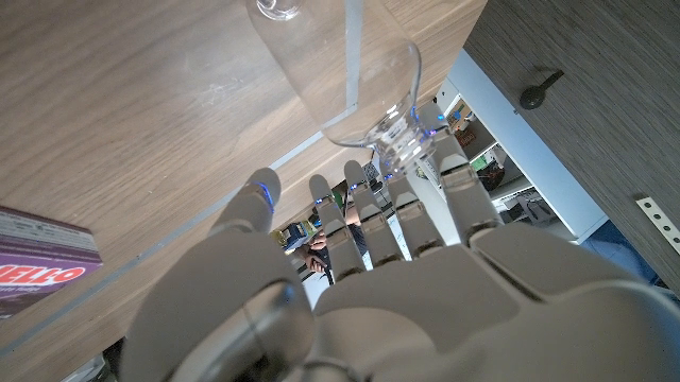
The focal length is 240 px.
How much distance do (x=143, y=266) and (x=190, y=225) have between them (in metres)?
0.095

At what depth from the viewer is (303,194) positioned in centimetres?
49.1

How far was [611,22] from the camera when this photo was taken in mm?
772

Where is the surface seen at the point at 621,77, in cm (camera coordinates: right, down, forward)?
(96.2, -39.5, 81.1)

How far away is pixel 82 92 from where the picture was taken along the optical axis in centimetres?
13.1

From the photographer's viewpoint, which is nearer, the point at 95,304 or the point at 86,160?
the point at 86,160

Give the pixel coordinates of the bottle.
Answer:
(340, 68)

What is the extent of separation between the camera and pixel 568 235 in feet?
4.280

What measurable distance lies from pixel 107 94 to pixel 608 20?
1297 mm

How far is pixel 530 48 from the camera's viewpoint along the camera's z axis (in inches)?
38.53

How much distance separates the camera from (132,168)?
0.627ft

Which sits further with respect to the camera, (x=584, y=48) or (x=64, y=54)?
(x=584, y=48)

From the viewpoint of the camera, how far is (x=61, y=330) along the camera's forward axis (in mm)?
337

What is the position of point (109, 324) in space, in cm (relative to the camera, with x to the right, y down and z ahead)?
(-42.2, 20.4, 43.0)

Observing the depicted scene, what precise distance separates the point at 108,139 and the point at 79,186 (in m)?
0.049

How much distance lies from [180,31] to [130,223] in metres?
0.198

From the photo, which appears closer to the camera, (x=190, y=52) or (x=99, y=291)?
(x=190, y=52)

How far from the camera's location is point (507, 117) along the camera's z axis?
4.328ft
